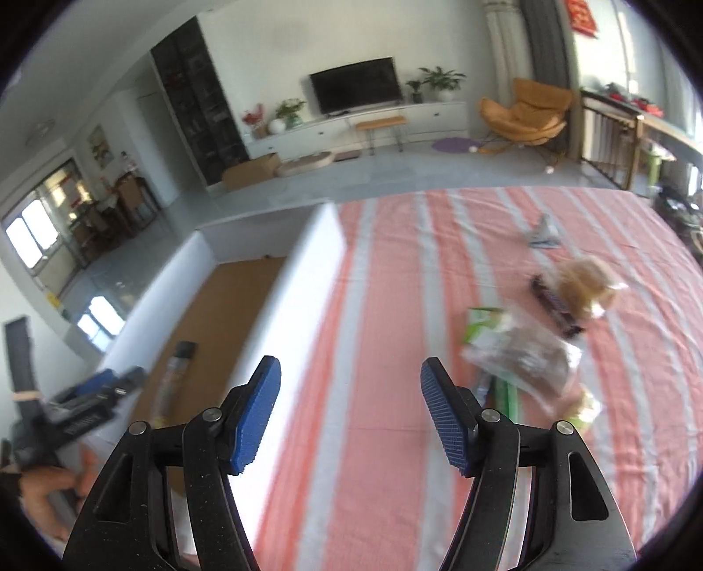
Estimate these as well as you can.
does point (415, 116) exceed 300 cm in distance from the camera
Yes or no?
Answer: No
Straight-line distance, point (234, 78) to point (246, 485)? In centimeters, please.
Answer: 347.3 cm or so.
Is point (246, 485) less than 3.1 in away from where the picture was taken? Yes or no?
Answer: No
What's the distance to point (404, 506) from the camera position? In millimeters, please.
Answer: Around 185 mm.
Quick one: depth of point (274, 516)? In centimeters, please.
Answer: Its depth is about 19.5 cm.
